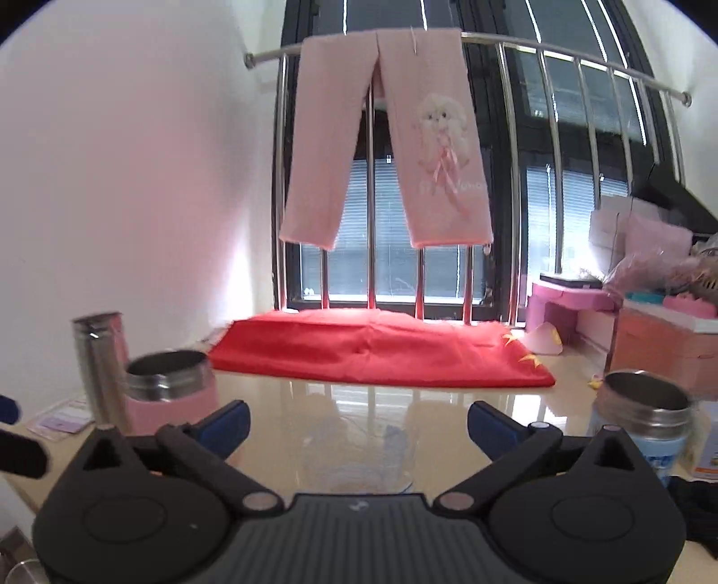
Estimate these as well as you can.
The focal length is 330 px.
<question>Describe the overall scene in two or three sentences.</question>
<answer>A shiny, light-coloured surface sits in front of a dark-framed window with metal bars, with pink trousers hanging from the top rail. Red fabric with yellow stars lies along the back, and open metal-rimmed containers stand to the left and right. More items, including boxes and plastic bags, are piled up on the right side.</answer>
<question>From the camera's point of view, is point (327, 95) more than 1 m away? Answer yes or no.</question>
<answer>no</answer>
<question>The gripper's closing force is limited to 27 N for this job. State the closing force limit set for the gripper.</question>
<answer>The closing force limit is 27 N.</answer>
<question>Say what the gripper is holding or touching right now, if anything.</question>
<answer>Nothing that can be seen</answer>
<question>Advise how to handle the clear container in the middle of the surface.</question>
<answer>Grip it gently and keep it upright</answer>
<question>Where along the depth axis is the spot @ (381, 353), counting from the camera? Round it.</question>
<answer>0.62 m</answer>
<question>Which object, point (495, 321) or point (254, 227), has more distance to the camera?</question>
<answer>point (254, 227)</answer>
